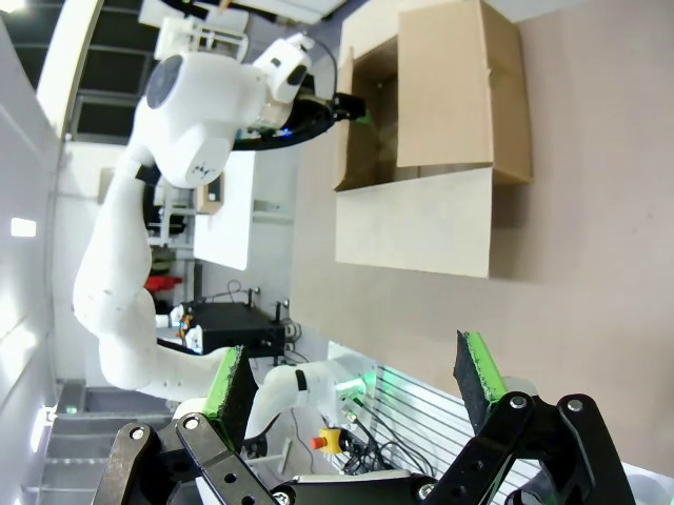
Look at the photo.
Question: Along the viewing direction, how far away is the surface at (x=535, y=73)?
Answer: 45.3 cm.

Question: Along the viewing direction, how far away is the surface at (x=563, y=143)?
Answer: 42.6 cm.

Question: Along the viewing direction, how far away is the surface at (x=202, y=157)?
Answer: 41.3 cm.

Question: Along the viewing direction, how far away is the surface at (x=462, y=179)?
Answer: 45.8 cm.

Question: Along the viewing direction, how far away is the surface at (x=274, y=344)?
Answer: 275.0 cm.

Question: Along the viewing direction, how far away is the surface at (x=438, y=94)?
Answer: 44.7 cm.

